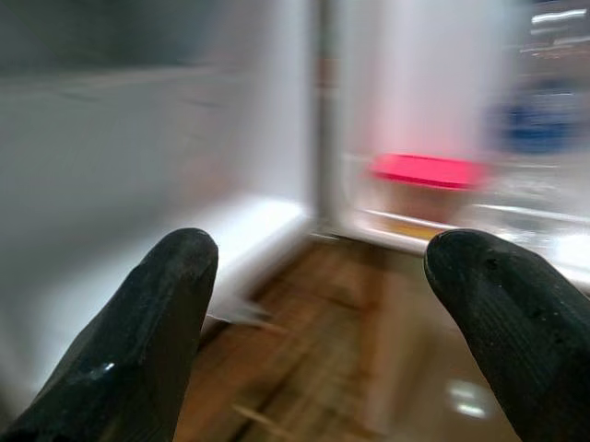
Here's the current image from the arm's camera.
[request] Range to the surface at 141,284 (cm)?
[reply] 6.9cm.
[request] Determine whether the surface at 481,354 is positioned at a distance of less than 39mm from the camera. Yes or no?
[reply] No.
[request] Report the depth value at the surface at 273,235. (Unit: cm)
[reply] 42.5cm.
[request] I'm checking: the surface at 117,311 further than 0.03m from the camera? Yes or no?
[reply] Yes.
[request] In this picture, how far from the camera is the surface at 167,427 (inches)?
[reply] 2.8in.
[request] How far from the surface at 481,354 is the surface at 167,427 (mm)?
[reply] 65mm.
